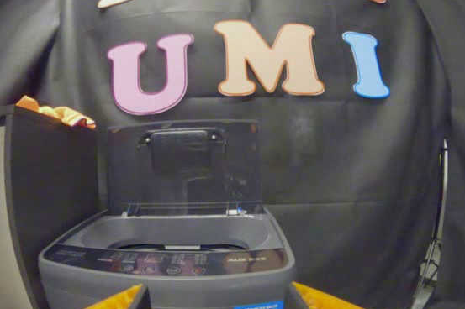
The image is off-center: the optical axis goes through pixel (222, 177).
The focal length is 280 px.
Find the lid in the camera frame (x right, y down, z forward) and report its coordinates in m.
[-0.086, -0.030, 0.584]
